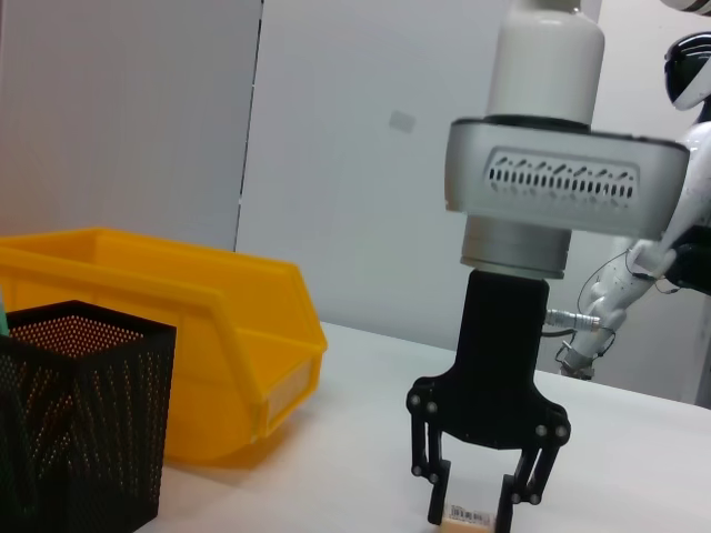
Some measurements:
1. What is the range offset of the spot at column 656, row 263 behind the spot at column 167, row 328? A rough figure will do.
145 cm
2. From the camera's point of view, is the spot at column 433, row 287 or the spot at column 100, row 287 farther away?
the spot at column 433, row 287
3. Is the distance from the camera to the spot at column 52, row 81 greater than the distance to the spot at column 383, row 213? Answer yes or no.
no
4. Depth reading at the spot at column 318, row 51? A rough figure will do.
84 cm
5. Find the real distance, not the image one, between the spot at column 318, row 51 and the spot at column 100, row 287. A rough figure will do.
51 cm
